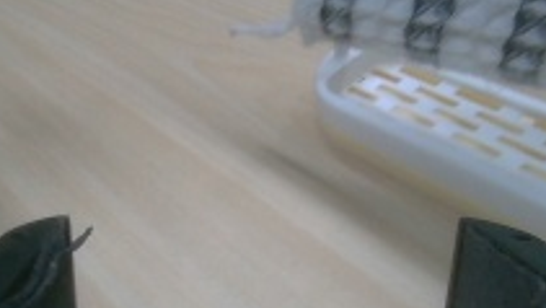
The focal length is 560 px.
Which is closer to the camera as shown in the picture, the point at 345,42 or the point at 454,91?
the point at 345,42

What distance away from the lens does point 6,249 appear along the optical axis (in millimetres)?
80

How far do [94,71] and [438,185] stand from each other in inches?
8.66

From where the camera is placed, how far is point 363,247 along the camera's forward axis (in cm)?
23.3

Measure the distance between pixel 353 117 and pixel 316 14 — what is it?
5.2 cm

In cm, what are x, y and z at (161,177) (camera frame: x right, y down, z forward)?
(-5.5, 1.2, 27.4)

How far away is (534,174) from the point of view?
0.239 metres

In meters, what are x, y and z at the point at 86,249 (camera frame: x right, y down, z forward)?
(-0.084, 0.043, 0.243)

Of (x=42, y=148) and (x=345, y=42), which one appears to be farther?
(x=42, y=148)

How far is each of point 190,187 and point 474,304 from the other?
0.187 meters

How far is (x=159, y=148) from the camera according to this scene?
290 millimetres

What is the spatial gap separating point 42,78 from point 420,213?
0.804 ft

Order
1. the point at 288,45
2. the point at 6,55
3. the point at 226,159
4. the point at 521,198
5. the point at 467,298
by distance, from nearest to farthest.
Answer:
1. the point at 467,298
2. the point at 521,198
3. the point at 226,159
4. the point at 288,45
5. the point at 6,55

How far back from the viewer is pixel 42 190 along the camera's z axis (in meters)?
0.275

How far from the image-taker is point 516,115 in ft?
0.872

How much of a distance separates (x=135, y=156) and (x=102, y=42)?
124mm

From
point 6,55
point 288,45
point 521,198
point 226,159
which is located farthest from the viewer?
point 6,55

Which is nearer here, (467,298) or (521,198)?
(467,298)

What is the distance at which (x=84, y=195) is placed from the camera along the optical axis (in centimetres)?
26.9

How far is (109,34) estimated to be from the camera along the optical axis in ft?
1.251

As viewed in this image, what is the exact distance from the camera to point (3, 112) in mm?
328

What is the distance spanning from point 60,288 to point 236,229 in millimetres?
164

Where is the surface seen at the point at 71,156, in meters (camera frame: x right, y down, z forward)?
(-0.108, 0.001, 0.292)
